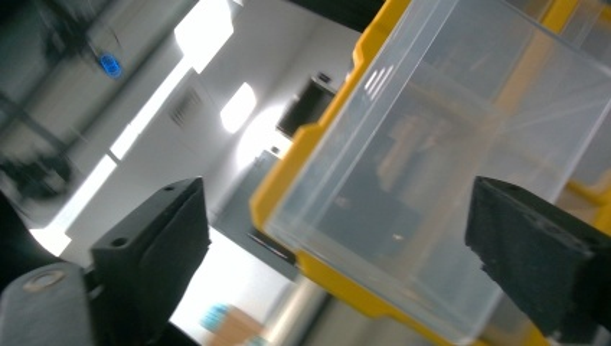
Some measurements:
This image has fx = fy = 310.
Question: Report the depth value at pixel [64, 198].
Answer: 60.7 inches, roughly.

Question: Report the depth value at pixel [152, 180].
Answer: 108.2 inches, roughly.

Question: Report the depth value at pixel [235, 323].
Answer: 109.9 inches, roughly.

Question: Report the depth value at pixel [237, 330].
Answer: 109.2 inches, roughly.

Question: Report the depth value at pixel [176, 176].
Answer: 119.1 inches, roughly.

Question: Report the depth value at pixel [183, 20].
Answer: 67.6 inches, roughly.

